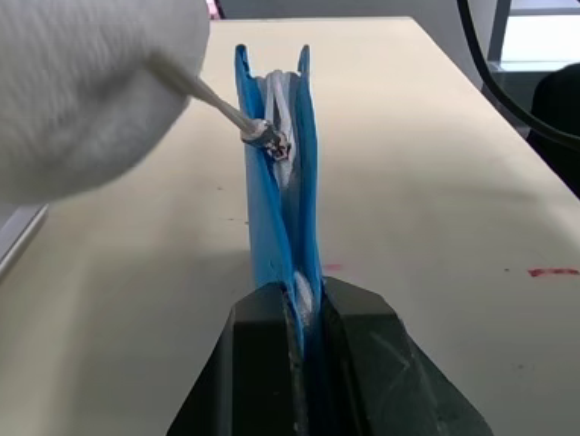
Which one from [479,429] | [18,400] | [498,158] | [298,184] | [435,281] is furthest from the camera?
[498,158]

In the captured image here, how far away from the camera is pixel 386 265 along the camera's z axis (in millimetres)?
246

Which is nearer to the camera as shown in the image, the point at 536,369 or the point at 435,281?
the point at 536,369

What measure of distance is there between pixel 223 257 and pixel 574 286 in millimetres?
137

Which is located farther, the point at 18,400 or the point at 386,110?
the point at 386,110

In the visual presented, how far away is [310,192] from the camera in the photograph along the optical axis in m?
0.100

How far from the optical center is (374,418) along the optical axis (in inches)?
2.46

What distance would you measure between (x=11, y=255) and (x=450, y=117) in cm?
27.8

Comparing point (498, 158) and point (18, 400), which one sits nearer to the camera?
point (18, 400)

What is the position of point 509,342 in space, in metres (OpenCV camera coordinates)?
(0.074, 0.042, 0.206)

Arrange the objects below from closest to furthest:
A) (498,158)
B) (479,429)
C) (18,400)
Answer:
(479,429), (18,400), (498,158)

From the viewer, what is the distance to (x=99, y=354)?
0.642 ft

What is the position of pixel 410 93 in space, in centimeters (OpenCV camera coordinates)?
(8.5, -8.8, 43.7)

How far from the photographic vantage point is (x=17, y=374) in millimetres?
187

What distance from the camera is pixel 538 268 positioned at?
24.6 cm

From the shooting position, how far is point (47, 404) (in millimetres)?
176

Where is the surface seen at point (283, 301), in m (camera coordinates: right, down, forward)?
(-0.001, 0.011, 0.081)

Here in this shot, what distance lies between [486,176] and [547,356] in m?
0.137

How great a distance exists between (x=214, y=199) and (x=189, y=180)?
28 mm

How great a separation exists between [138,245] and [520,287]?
0.510 feet

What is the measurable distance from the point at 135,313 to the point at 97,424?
0.052 m

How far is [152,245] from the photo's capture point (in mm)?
256

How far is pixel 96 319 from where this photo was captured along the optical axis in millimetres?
212
